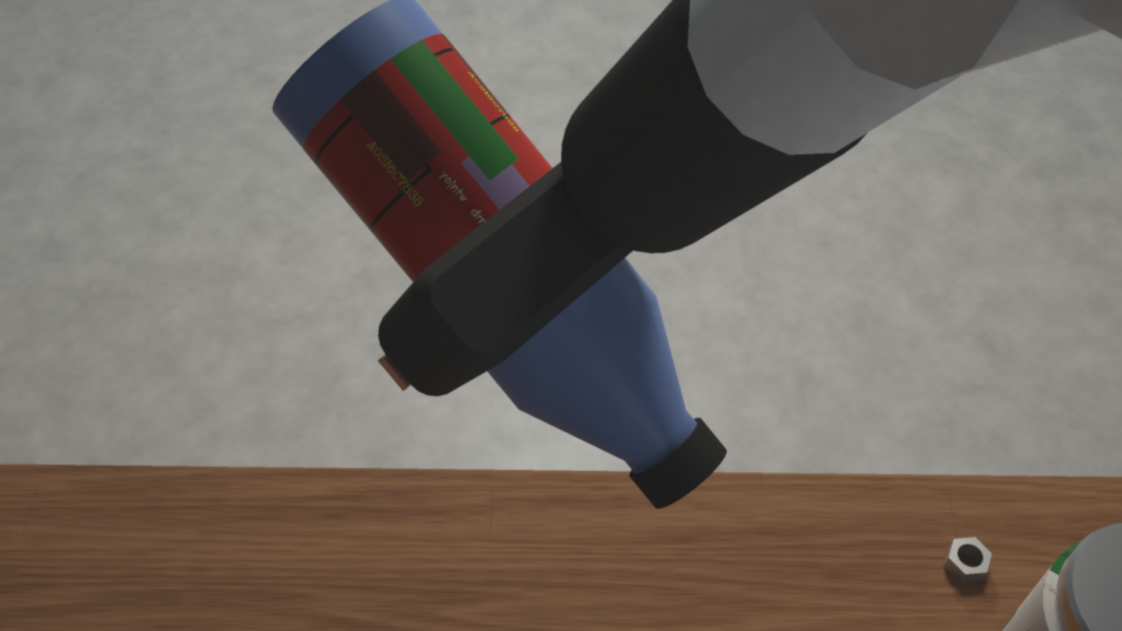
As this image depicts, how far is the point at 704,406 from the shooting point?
65.73 inches

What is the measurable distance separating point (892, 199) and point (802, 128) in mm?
1814

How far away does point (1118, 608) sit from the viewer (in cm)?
45.6

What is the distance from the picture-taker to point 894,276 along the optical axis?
181.8 cm

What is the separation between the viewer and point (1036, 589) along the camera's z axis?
19.50 inches

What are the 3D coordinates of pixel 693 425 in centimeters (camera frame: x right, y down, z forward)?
(4.2, 3.5, 36.6)

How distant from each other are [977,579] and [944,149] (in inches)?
60.72

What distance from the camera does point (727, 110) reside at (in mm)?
195

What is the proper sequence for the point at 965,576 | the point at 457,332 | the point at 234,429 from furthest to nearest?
the point at 234,429
the point at 965,576
the point at 457,332

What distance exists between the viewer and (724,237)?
1869mm

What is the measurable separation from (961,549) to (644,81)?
0.449 m

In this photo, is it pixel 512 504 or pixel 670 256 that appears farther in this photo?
pixel 670 256

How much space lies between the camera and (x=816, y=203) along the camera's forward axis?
75.34 inches

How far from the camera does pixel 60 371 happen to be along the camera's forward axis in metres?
1.707

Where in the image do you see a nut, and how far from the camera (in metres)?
[972,550], 0.586 metres

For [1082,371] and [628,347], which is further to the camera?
[1082,371]

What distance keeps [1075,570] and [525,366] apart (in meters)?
0.264

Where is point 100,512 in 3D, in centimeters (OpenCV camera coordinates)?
(-24.2, 10.3, 60.4)
